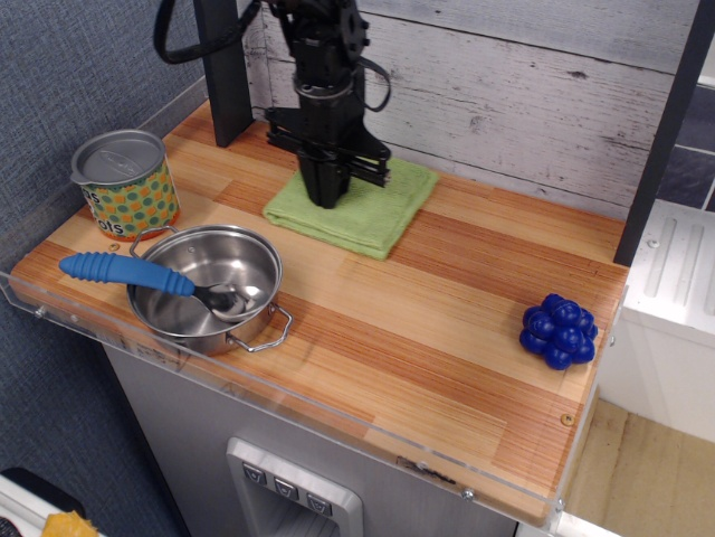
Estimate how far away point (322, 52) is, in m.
0.43
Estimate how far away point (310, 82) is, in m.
0.45
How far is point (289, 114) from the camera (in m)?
0.50
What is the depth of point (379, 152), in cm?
47.1
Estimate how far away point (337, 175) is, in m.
0.49
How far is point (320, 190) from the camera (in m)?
0.53
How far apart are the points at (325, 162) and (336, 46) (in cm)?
9.3
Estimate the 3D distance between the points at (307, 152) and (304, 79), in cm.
6.4
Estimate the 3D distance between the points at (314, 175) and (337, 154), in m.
0.03
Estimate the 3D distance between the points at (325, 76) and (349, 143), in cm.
5.5
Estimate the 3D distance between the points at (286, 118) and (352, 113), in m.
0.05
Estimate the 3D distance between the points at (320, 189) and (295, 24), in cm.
13.2
